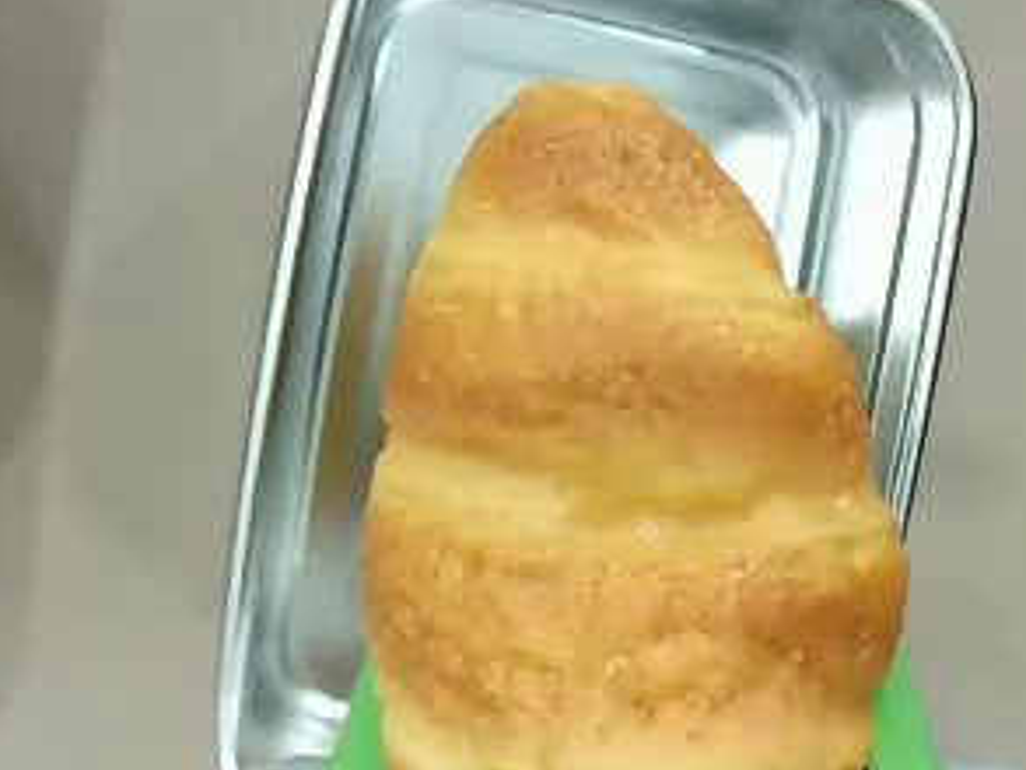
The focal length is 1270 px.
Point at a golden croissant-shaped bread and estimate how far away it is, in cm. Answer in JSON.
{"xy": [632, 544], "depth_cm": 10.2}
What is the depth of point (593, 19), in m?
0.27
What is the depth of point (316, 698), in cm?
26.4
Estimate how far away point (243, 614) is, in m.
0.21
